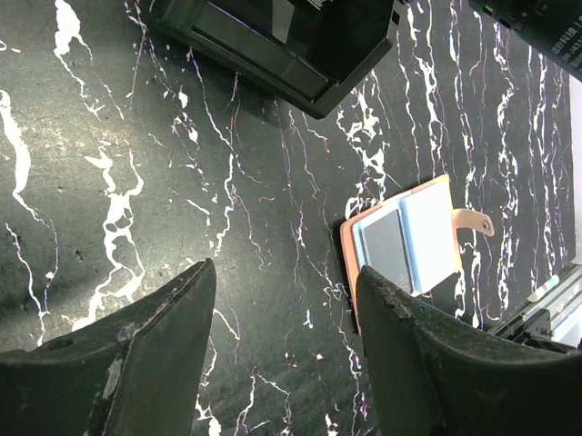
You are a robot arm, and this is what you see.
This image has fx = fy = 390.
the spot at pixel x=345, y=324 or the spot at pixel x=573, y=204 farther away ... spot at pixel x=573, y=204
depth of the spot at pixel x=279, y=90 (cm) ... 25.3
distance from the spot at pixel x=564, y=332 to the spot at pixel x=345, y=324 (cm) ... 53.4
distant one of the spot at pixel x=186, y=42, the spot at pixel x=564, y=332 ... spot at pixel x=564, y=332
